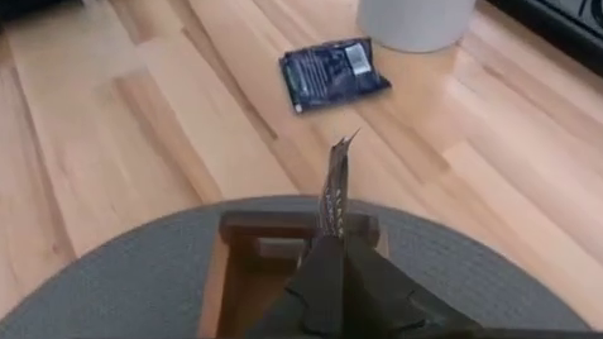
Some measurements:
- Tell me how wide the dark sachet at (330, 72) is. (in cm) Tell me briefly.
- About 6.5 cm.
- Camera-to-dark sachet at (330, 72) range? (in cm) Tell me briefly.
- Close to 30.8 cm.
